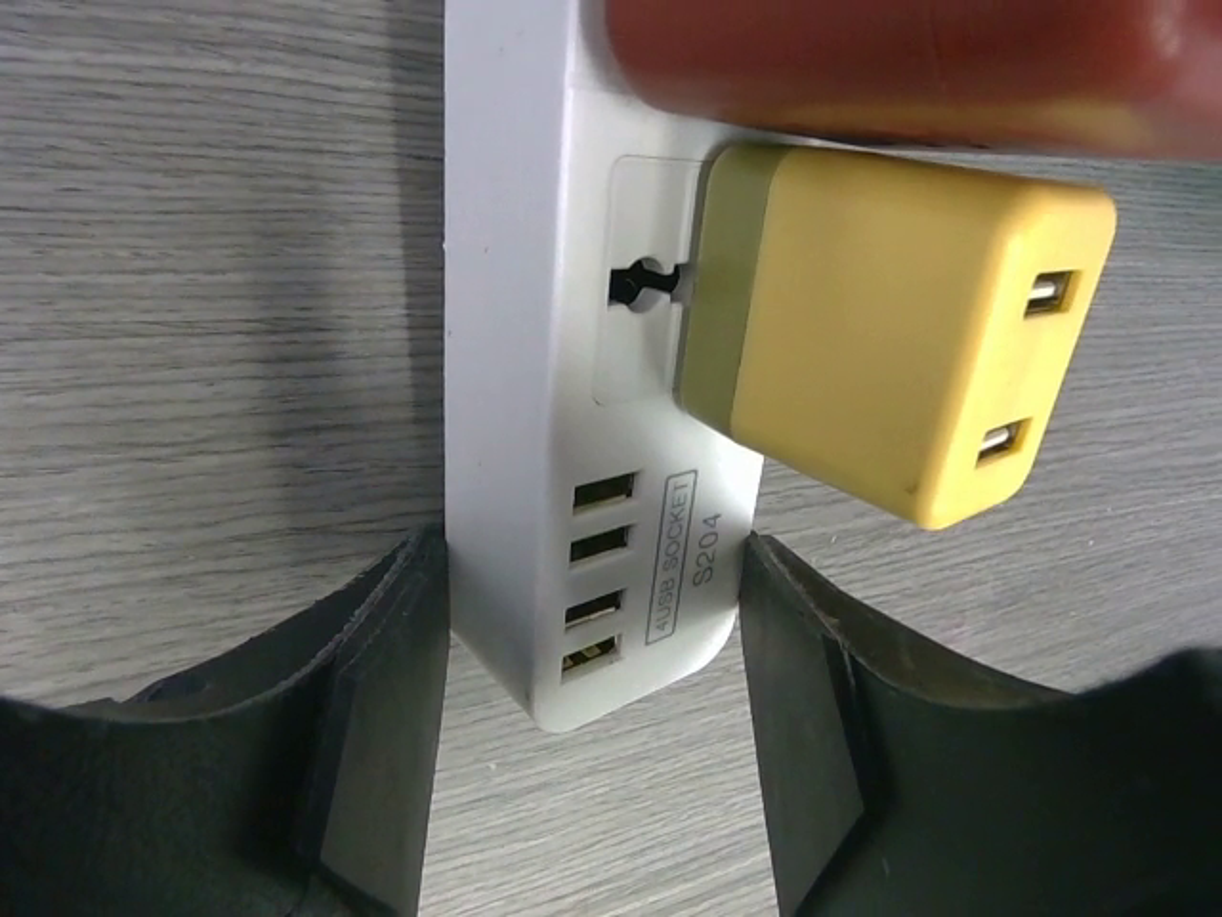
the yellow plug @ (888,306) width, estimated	47 mm
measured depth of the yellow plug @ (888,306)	85 mm
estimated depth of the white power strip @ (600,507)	116 mm
